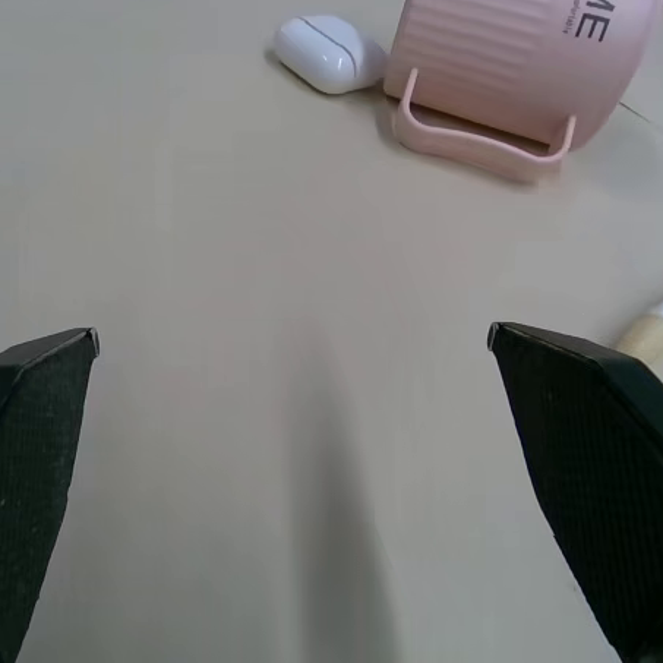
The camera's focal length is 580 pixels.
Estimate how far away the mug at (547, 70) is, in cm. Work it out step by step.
Actual size: about 9.9 cm
Edges: (387, 70), (634, 70)
Size in the image = 634 - 387 = 247 px
Distance from the camera = focal length * actual size / size in the image = 580 * 9.9 / 247 = 23.2 cm
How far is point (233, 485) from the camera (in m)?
0.142
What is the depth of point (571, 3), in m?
0.231
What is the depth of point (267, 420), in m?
0.157
